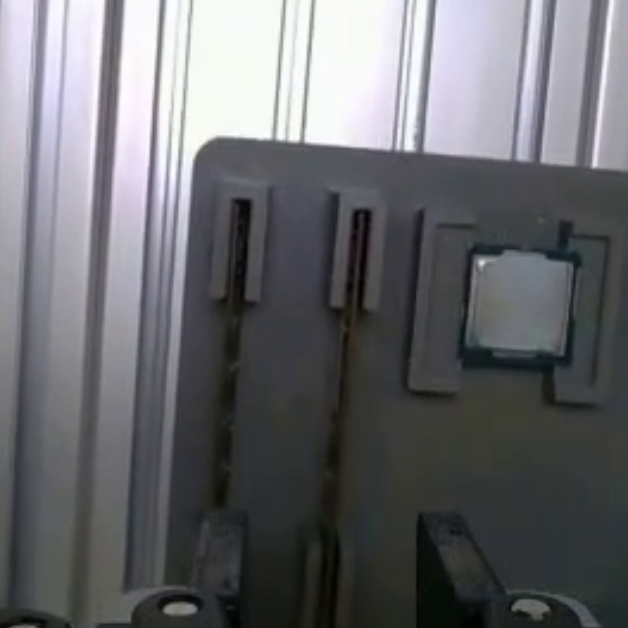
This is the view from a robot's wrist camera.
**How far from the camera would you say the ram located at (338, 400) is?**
30.1 cm.

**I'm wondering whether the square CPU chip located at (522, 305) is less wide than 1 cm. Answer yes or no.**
no

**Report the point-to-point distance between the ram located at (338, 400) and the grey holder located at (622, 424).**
My estimate is 9.4 cm.

